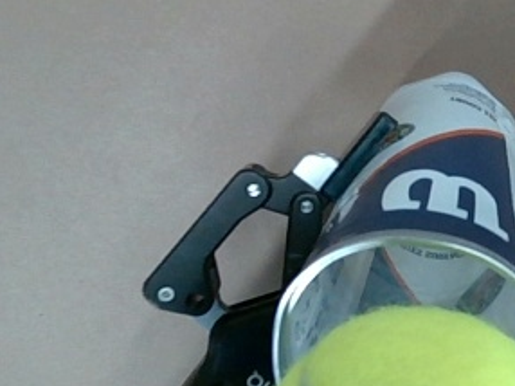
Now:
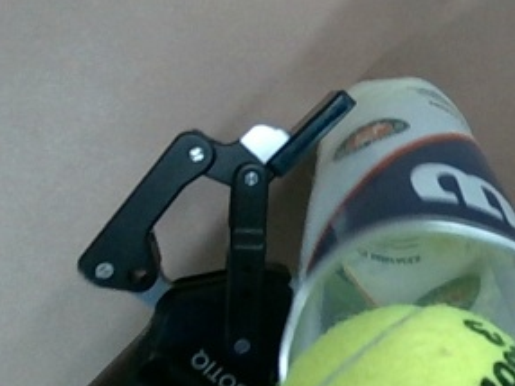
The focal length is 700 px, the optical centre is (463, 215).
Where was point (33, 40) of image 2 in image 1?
[102, 94]
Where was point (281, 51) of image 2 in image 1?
[323, 72]
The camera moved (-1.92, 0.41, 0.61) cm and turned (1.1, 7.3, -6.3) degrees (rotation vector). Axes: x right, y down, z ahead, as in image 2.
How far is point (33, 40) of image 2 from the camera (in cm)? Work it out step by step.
Same point in image 1: (102, 94)
Lens distortion: too large to triangulate
Depth by eye: about 32.3 cm
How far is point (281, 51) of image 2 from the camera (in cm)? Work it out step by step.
Same point in image 1: (323, 72)
Lens distortion: small
With the camera's turn undone = (323, 72) rotated by (-1.1, -7.3, 6.3) degrees = (245, 62)
Disparity in x = 245 - 281 = -36 px
Pixels from centre = 245 - 463 = -218 px
Depth = (focal length * move right - pixels from centre * move ahead) / disparity = (700 * (-1.92) - (-218) * 0.61) / (-36) = (-1344 - (-132.98)) / (-36) = -1211.02 / (-36) = 33.6 cm
